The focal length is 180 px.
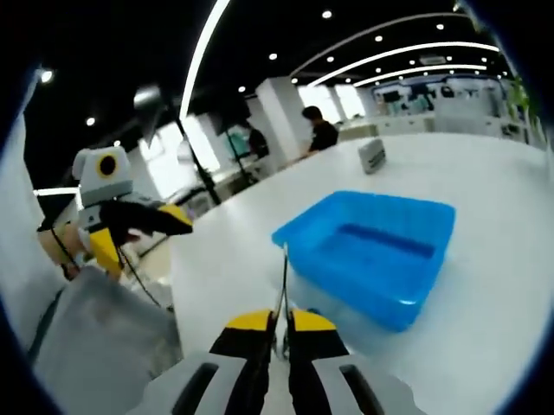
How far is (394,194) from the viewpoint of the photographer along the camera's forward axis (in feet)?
0.925

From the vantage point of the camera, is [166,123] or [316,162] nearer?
[316,162]

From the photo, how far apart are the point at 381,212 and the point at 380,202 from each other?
12mm

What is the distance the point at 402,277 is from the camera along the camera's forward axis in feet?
0.465

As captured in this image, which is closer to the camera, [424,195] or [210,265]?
[424,195]

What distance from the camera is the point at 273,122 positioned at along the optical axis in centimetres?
373.6

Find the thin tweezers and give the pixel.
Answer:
[283, 272]

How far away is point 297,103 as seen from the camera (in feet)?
11.361

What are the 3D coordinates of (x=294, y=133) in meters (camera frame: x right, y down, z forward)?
(0.315, -1.848, 3.552)

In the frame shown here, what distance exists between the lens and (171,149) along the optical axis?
3.350 m

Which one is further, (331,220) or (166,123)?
(166,123)

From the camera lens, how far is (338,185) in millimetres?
422

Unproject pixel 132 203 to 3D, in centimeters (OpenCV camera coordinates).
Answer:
(-15.8, -1.9, 15.1)

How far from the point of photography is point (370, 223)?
21.8 cm

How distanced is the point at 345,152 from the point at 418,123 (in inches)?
75.40

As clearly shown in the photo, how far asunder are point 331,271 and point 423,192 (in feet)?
0.831

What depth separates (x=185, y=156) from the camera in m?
0.754

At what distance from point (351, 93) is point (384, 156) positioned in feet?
20.259
